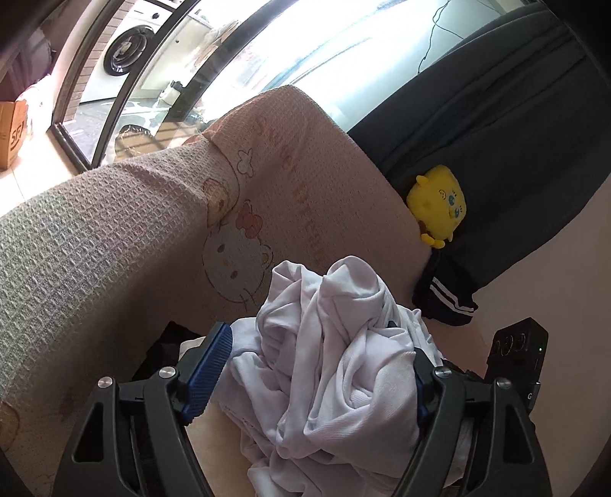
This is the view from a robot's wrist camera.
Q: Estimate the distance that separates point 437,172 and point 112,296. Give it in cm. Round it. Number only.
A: 59
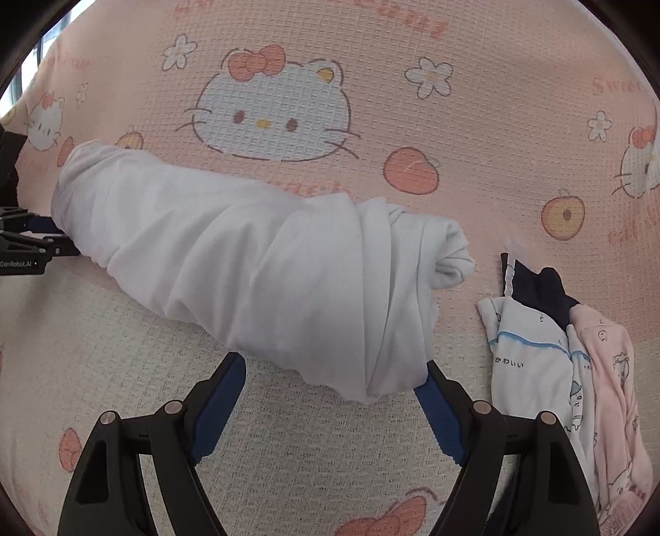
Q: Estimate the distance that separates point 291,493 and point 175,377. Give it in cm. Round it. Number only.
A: 9
